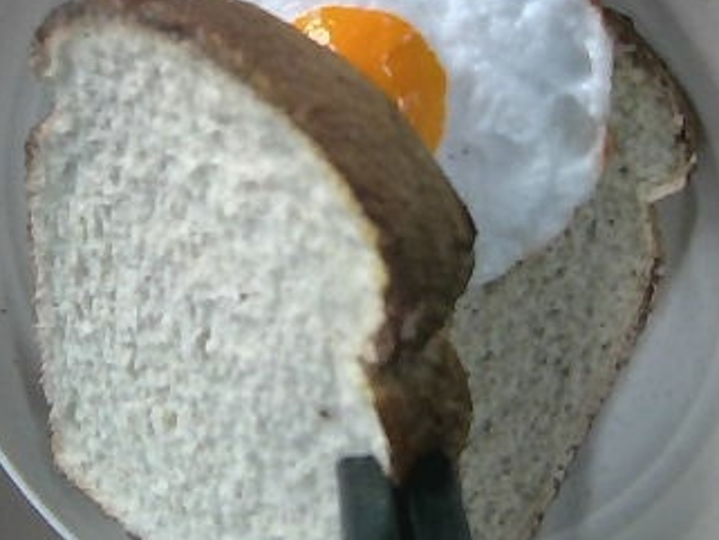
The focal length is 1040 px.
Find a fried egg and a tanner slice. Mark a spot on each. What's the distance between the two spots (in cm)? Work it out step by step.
Fried egg: at (424, 48), depth ≈ 18.9 cm
Tanner slice: at (581, 328), depth ≈ 20.3 cm
Offset in the image plane ≈ 6.2 cm
Depth offset = 20.3 − 18.9 = 1.4 cm
Distance = √(offset in the image plane² + depth offset²) = √(6.2² + 1.4²) = 6.4 cm
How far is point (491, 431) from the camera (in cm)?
21.5
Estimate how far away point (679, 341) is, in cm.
20.8
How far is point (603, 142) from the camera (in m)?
0.188
